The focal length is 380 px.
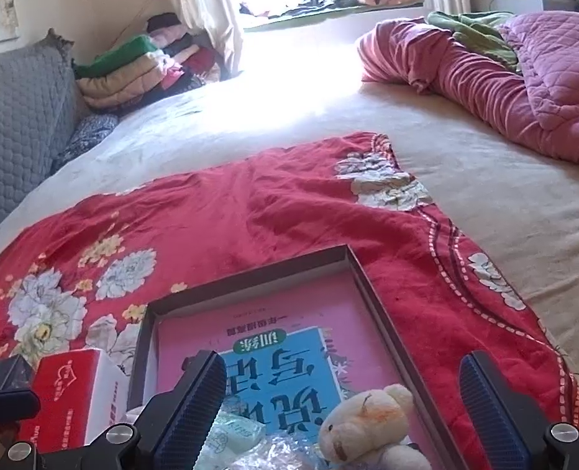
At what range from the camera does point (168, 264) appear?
0.505m

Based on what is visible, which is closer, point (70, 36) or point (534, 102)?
point (534, 102)

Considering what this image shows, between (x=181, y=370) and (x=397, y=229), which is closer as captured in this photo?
(x=181, y=370)

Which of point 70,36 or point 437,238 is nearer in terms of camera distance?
point 437,238

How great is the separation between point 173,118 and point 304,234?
42.20 inches

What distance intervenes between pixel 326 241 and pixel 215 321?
15.9 centimetres

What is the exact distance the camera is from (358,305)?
35.2 centimetres

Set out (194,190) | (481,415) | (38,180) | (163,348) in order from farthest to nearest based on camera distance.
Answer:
(38,180) > (194,190) > (163,348) > (481,415)

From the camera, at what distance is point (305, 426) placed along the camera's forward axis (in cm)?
26.0

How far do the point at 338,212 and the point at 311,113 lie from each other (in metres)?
0.532

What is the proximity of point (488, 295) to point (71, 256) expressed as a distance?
2.167 feet

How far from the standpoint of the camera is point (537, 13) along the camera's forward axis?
772 millimetres

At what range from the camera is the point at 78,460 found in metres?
0.068

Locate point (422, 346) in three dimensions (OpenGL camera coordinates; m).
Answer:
(0.107, -0.092, -0.291)

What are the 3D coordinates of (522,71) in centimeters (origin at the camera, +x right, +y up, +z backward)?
(48.5, 36.6, -66.2)

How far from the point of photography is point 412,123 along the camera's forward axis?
0.743 m

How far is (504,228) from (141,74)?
75.07 inches

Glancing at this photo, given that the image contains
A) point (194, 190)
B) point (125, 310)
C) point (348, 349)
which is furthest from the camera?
point (194, 190)

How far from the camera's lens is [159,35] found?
2133 millimetres

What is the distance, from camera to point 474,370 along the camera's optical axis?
95 mm

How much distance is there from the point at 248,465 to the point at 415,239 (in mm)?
290

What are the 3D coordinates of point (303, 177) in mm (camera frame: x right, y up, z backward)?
(21, 91, -604)

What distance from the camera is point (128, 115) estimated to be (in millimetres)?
1774
